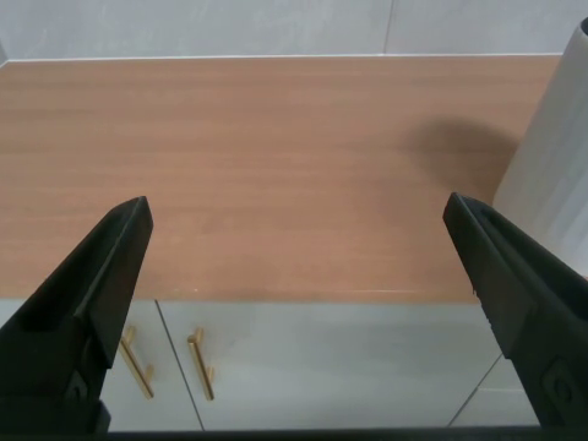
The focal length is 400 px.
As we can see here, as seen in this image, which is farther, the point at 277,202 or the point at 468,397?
the point at 468,397

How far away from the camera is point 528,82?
0.730 metres

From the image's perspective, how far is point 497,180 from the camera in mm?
510

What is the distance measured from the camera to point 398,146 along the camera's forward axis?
56.1 centimetres

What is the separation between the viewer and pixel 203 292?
0.364 meters

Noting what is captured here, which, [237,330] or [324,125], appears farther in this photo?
[324,125]

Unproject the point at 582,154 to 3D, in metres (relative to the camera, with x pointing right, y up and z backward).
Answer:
(0.242, 0.055, -0.342)

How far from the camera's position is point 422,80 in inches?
28.76

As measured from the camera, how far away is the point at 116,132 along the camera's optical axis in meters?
0.560

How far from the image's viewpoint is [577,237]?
0.374 metres

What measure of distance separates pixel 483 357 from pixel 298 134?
0.384 metres

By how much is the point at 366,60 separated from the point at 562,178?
1.693 feet

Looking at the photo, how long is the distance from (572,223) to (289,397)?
43.2 centimetres

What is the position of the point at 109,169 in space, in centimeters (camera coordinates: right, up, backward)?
(-24.0, 6.6, -49.6)

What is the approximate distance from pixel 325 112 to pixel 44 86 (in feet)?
1.616

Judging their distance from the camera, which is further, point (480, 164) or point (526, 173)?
point (480, 164)

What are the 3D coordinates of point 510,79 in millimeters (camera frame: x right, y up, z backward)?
(393, 258, -738)

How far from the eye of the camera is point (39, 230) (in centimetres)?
41.3

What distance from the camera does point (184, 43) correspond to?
29.72 inches

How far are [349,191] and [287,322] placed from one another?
175mm

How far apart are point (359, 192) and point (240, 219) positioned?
0.148m
